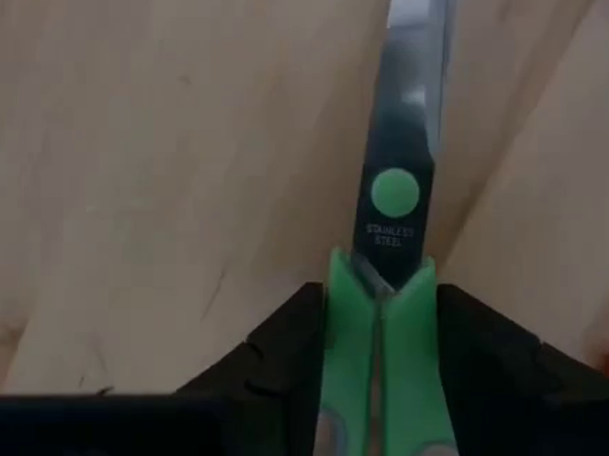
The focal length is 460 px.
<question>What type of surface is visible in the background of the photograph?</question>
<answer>A light brown wooden surface</answer>
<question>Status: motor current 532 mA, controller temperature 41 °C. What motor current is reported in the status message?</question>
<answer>532 mA</answer>
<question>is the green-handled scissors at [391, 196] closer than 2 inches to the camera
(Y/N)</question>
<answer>N.</answer>
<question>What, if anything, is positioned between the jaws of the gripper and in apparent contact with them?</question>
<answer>The gripper's jaws are on either side of the green handles of a pair of scissors and appear to be touching them.</answer>
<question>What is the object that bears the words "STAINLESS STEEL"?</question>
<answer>A pair of scissors</answer>
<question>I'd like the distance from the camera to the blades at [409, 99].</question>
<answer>3.7 inches.</answer>
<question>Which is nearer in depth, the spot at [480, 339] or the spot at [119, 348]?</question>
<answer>The spot at [480, 339].</answer>
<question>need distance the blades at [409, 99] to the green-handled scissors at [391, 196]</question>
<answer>0.8 inches.</answer>
